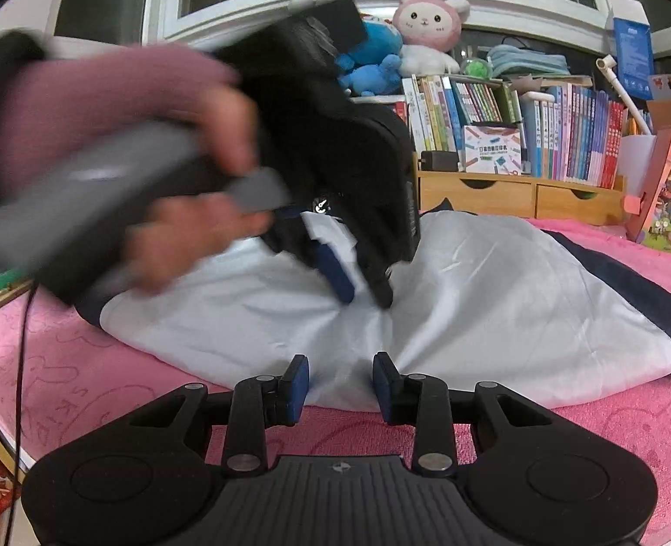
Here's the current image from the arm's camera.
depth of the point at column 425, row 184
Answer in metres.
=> That's 0.581 m.
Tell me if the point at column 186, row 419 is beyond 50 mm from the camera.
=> Yes
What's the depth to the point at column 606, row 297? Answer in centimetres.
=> Roughly 16.2 cm from the viewpoint.
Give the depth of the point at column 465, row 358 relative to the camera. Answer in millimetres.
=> 151 mm from the camera.
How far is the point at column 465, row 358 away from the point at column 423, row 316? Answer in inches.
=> About 1.5 in apart.
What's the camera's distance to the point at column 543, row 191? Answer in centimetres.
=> 53.1 cm.
